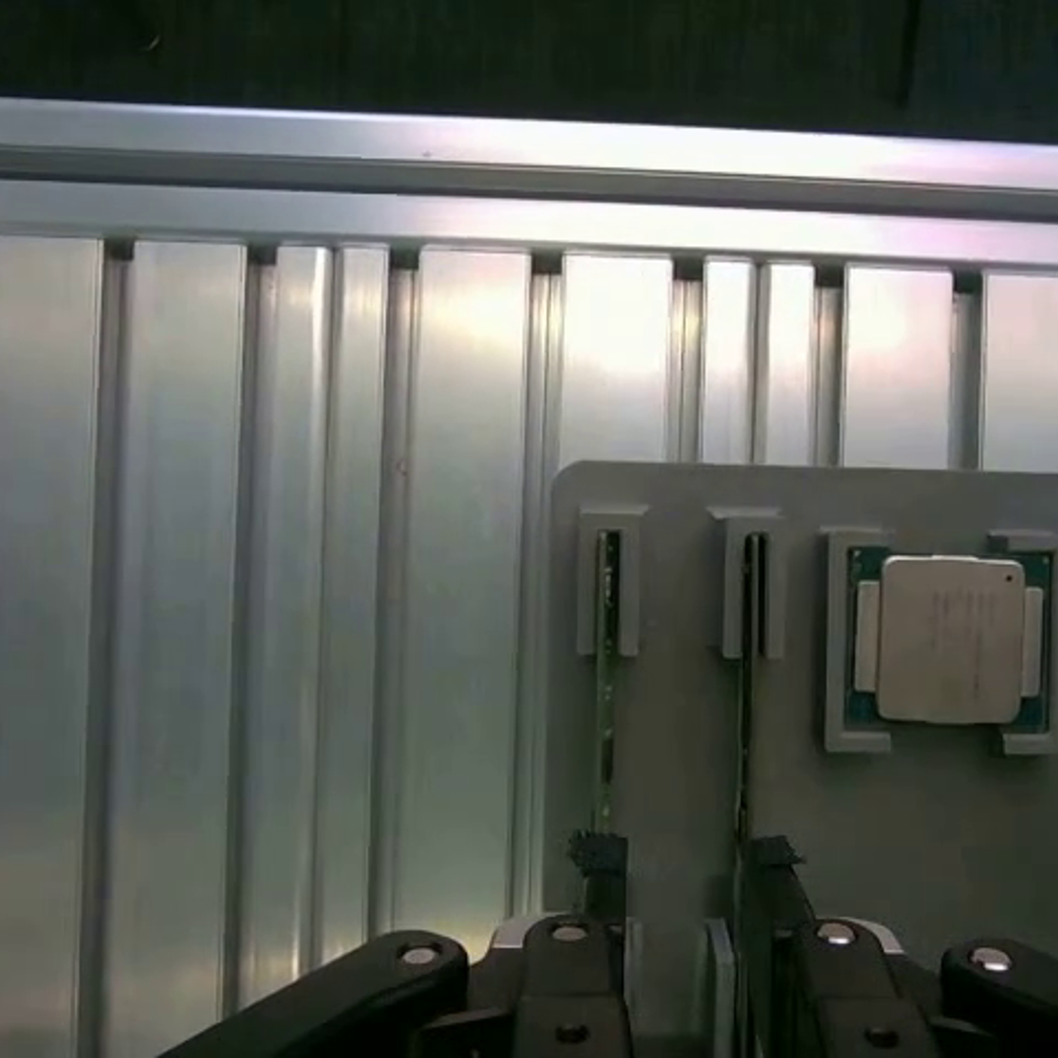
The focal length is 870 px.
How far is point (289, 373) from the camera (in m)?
0.242
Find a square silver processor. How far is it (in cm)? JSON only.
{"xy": [955, 611], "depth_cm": 22.4}
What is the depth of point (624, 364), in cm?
24.4
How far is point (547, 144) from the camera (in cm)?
24.4
